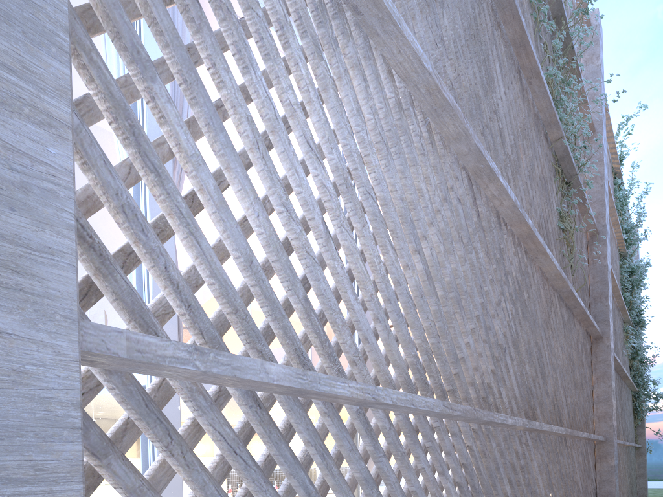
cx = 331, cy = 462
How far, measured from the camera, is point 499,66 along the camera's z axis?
6.95 feet

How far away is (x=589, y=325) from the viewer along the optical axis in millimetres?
3675

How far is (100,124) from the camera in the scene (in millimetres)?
4531

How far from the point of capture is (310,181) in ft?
18.2

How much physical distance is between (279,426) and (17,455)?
619 mm

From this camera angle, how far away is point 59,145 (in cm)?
43

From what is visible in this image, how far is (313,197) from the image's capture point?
3.16 feet

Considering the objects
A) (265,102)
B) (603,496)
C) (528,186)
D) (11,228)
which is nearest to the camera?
(11,228)

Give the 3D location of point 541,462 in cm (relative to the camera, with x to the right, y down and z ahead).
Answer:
(99, 0, 250)

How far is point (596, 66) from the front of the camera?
4056mm

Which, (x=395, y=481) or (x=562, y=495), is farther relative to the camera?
(x=562, y=495)

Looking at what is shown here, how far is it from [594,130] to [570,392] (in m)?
2.30

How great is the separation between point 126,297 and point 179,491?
7.62 feet

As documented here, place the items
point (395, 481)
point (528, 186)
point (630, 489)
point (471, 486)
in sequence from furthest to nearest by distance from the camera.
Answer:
point (630, 489) > point (528, 186) > point (471, 486) > point (395, 481)

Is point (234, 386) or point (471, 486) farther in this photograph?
point (471, 486)

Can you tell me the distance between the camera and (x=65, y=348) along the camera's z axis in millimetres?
424

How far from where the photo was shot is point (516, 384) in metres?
2.22

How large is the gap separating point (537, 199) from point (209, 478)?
2598 mm

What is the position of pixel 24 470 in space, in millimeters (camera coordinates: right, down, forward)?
(-227, 6, 394)

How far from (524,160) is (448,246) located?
121 cm

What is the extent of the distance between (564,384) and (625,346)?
4697 mm

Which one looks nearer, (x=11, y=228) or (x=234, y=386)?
(x=11, y=228)

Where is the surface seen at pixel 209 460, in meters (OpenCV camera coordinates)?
(-1.22, -0.02, 5.34)
